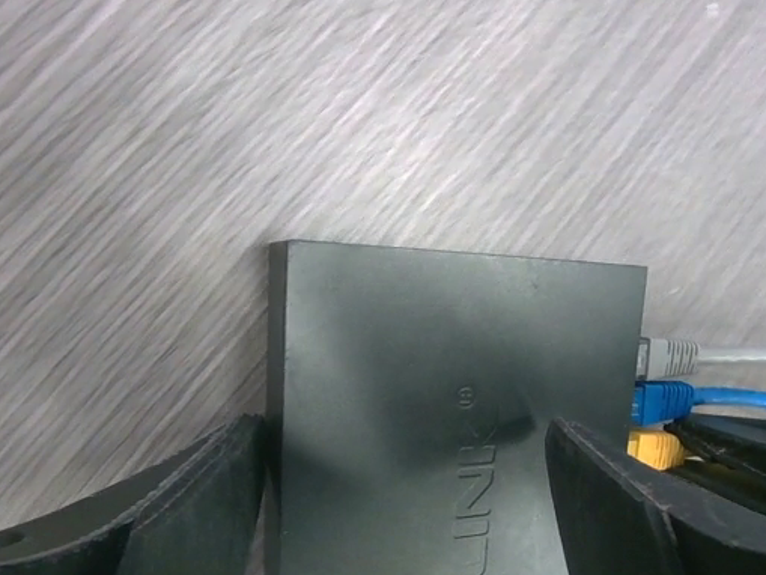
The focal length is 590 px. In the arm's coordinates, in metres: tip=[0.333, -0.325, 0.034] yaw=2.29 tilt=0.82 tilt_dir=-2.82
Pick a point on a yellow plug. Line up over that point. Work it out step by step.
Yellow plug: at (650, 446)
Going straight down, the gripper lands at: (406, 430)
Gap right in the picture ≈ 0.082 m
Gap up in the picture ≈ -0.013 m
Picture right, in the arm's axes = (cos(yaw), sin(yaw)) = (cos(2.29), sin(2.29)) = (-0.659, 0.752)
Picture up, in the arm's axes = (-sin(yaw), cos(yaw)) = (-0.752, -0.659)
Move = gap right × picture right + gap up × picture up = 0.082 × (-0.659, 0.752) + (-0.013) × (-0.752, -0.659) = (-0.044, 0.070) m
Goal = tip + move = (0.333, -0.325) + (-0.044, 0.070) = (0.289, -0.255) m
Distance to move = √((-0.044)² + 0.070²) = 0.083 m
Already lined up (within 0.02 m)? 0.083 ≥ 0.02, so no
